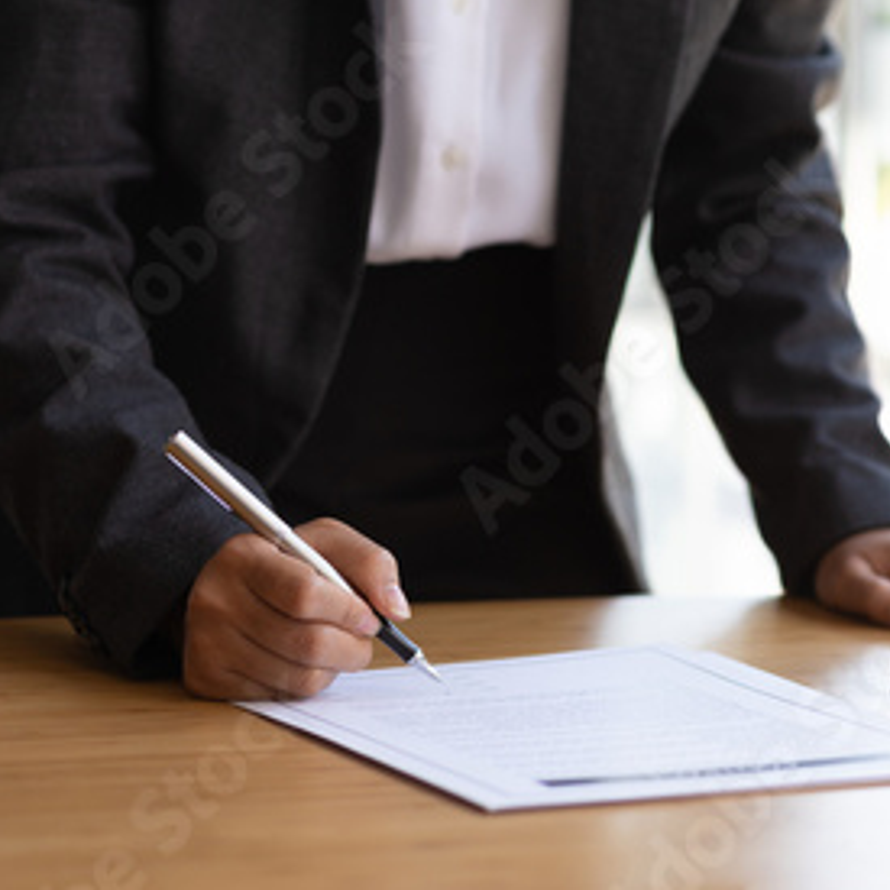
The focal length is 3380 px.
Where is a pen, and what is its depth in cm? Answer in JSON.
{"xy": [279, 535], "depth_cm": 130.8}
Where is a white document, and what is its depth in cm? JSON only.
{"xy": [616, 733], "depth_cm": 125.4}
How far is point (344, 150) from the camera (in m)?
1.565
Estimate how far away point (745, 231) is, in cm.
170.6
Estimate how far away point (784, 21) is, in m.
1.726
